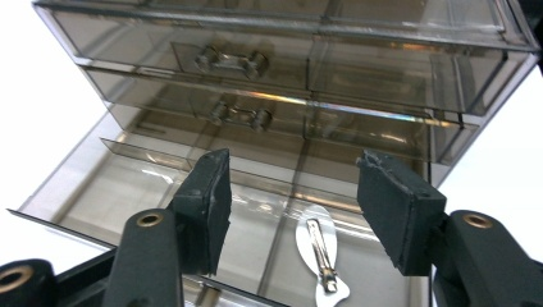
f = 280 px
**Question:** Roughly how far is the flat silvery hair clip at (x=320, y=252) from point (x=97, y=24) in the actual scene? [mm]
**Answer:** 176 mm

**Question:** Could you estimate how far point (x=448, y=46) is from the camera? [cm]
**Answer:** 10.1 cm

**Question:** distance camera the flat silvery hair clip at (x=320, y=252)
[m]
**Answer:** 0.158 m

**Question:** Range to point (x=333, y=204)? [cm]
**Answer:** 17.8 cm

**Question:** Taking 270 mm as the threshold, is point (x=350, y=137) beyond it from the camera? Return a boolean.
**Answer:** False

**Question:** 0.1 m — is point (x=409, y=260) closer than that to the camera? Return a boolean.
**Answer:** True

